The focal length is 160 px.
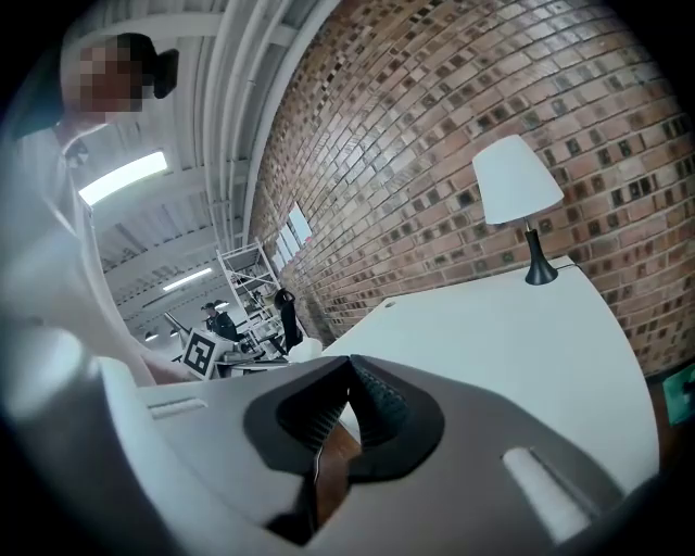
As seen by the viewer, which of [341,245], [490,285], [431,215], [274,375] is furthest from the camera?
[341,245]

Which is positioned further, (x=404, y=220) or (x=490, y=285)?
(x=404, y=220)

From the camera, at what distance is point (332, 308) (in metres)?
1.433

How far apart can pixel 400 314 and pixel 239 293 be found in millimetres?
2336

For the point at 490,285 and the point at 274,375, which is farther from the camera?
the point at 490,285

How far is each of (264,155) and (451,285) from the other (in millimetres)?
1883

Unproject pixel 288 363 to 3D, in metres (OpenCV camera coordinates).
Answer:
(-0.090, 0.130, 0.219)

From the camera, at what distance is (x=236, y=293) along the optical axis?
6.486 ft

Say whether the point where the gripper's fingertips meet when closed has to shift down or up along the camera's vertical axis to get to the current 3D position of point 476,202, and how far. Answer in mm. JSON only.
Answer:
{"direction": "up", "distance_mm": 299}

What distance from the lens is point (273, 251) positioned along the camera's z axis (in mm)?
2021

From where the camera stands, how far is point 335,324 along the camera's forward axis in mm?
1528

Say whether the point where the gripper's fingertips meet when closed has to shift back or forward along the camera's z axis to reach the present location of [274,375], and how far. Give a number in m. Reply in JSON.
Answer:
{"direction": "back", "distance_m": 0.035}

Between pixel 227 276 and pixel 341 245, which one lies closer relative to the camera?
pixel 341 245

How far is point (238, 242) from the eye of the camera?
332.1cm

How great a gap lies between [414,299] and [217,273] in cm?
470.9

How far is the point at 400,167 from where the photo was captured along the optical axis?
1.867 ft

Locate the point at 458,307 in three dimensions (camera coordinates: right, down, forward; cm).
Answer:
(33.1, 9.6, 43.2)

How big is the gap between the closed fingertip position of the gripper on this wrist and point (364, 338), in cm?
50.0

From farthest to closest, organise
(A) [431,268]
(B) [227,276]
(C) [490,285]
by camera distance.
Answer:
(B) [227,276], (A) [431,268], (C) [490,285]

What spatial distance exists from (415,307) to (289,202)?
125.3cm

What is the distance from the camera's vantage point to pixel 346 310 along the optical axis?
1.266m

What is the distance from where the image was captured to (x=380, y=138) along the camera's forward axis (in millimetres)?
561

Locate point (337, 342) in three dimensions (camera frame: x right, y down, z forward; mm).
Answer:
(-47, 276, 646)

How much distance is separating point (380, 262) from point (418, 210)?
0.332 meters

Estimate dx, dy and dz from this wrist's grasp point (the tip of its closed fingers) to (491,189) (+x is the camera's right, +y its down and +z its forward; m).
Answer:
(0.336, -0.253, 0.172)

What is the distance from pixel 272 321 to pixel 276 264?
34.39 inches

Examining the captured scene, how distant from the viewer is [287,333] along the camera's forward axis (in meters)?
1.274
